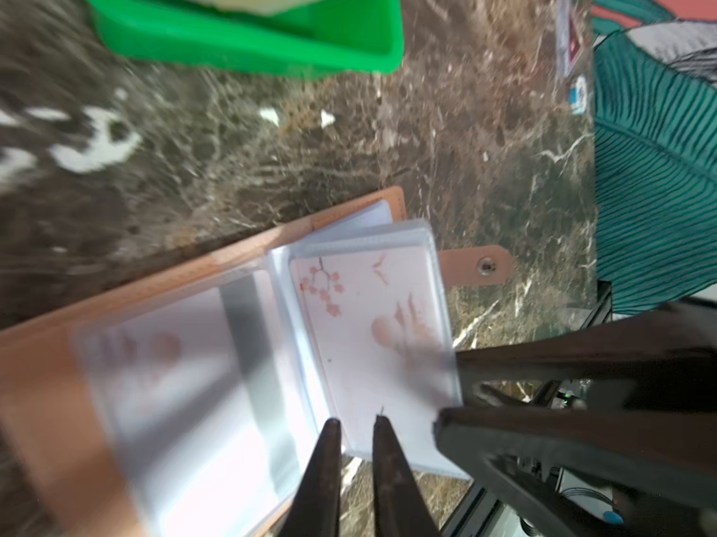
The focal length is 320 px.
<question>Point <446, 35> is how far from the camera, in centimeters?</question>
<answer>19.6</answer>
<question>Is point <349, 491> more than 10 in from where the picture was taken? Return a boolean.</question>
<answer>false</answer>
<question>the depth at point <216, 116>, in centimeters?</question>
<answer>10.9</answer>
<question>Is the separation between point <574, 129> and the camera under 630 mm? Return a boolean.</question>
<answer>true</answer>
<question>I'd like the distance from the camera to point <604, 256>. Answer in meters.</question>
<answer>0.536</answer>
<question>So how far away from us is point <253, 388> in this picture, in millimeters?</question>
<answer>117</answer>
